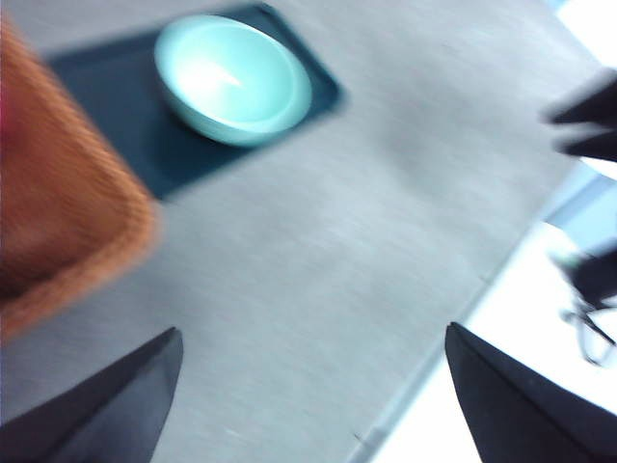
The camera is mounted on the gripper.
what is distance of the bowl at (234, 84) to the camera
Round it.
=> Its depth is about 43cm.
Work out how much the end effector should move sideways and vertically to point at the bowl. Round it.
=> Slide 8cm to the left and 6cm up.
